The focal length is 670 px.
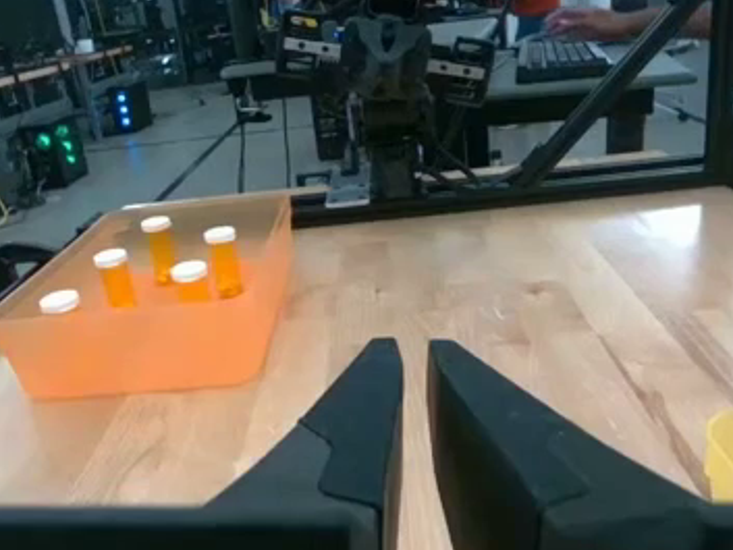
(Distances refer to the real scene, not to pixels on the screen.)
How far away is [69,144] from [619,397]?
169.87 inches

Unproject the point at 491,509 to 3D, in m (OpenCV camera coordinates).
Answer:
(0.013, 0.025, 0.073)

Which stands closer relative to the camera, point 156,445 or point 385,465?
point 385,465

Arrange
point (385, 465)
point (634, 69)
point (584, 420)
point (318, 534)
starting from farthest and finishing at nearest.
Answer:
point (634, 69)
point (584, 420)
point (385, 465)
point (318, 534)

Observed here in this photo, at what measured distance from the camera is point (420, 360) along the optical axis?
1.521ft

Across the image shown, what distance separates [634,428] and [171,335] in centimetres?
28.5

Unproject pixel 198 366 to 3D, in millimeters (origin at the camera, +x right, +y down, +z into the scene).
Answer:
(-113, 61, 450)

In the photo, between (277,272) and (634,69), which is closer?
(277,272)

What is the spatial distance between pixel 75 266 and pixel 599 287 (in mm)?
431

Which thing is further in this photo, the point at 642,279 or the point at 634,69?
the point at 634,69

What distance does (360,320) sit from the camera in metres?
0.530

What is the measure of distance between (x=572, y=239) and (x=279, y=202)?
0.280m

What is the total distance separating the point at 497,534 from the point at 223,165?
13.347 ft

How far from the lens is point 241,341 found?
44.7 cm

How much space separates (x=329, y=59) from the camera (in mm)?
564

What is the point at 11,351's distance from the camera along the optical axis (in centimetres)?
44.4

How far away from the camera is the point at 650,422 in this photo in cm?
37.6

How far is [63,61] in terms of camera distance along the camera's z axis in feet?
13.256

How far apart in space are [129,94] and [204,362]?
4.582m

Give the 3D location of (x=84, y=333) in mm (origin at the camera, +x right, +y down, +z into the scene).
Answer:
(-185, 38, 436)

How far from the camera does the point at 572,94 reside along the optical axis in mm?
1058

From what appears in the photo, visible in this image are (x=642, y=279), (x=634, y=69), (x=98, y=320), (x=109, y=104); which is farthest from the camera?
(x=109, y=104)

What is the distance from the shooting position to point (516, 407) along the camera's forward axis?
80 mm
